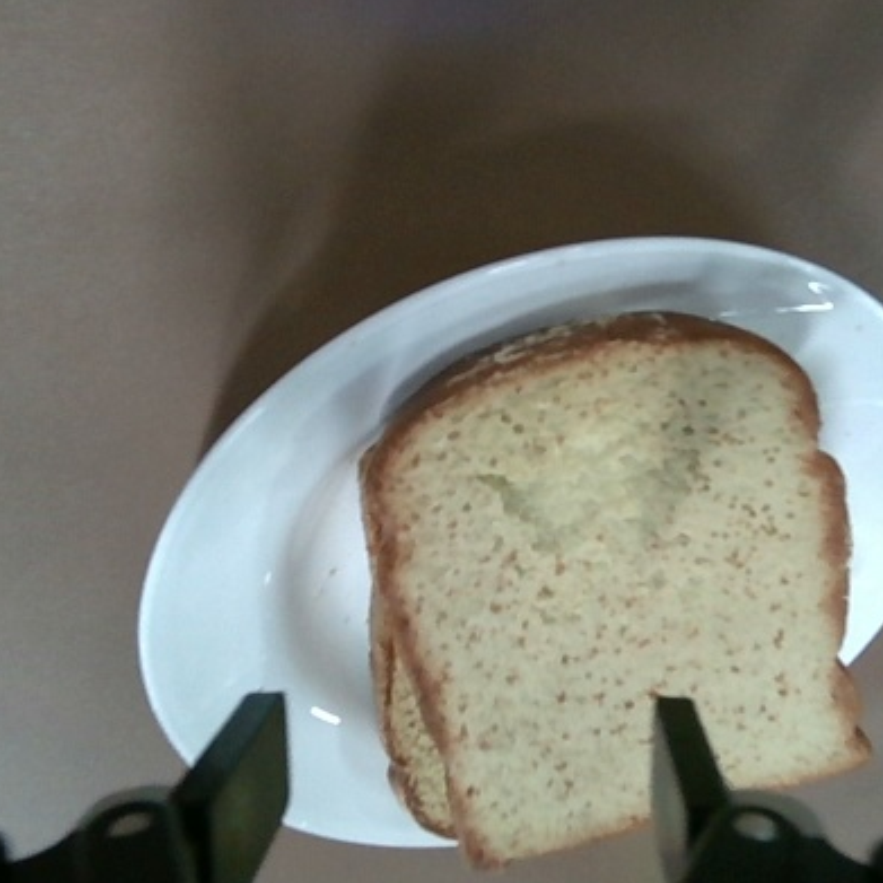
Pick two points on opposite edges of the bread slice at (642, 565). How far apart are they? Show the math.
True size ≈ 12.4 cm
Opposite edges: (375, 635), (845, 513)
Size in pixels = √((845 − 375)² + (635 − 513)²) = 486 px
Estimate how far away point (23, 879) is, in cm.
10.8
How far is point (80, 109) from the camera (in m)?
0.16
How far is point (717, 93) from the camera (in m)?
0.20
